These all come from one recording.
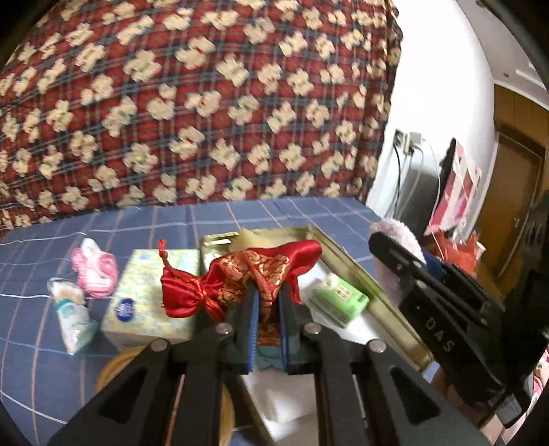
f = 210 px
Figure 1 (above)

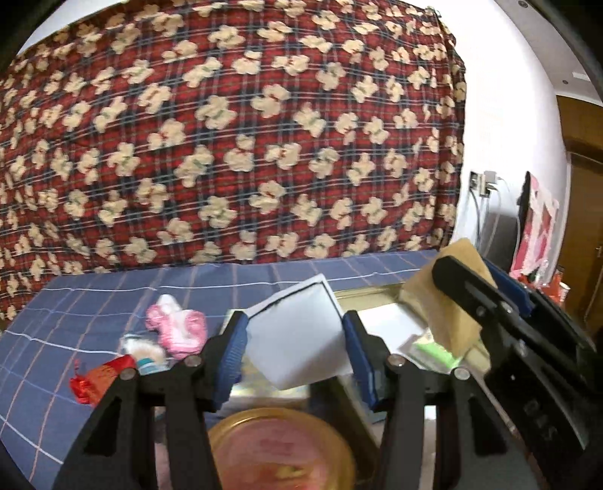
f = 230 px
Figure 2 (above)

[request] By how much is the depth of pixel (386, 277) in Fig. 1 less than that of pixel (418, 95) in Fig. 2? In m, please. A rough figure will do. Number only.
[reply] 0.32
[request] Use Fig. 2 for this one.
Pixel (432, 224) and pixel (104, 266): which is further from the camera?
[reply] pixel (432, 224)
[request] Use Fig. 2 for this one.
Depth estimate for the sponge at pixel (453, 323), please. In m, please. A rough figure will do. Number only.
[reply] 0.10
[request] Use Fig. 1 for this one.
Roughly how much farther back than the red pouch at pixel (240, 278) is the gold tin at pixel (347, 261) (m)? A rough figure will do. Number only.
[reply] 0.17
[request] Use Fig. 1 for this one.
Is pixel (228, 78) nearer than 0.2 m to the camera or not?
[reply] No
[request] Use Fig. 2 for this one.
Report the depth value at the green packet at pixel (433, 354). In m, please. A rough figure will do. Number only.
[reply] 0.23
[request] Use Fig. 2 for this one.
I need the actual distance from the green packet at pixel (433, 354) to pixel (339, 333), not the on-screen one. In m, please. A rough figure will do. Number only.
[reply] 0.20
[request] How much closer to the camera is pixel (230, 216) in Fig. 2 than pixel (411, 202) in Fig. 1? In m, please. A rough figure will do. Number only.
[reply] 0.27
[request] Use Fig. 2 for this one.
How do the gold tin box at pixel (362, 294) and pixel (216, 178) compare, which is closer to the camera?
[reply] gold tin box at pixel (362, 294)
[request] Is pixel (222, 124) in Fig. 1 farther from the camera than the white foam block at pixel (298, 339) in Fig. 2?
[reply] Yes
